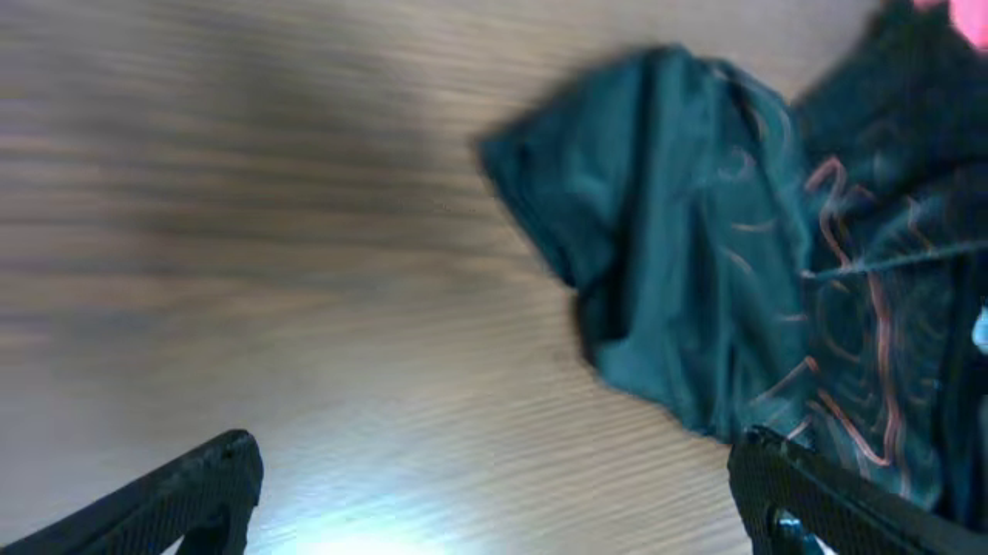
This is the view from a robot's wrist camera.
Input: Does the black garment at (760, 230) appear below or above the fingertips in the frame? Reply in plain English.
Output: The black garment at (760, 230) appears above the fingertips in the frame.
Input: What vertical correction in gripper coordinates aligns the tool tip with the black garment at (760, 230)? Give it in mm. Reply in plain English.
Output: Move the gripper 28mm down.
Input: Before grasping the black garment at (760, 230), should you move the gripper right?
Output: yes
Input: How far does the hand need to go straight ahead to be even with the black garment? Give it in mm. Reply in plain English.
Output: 196mm forward.
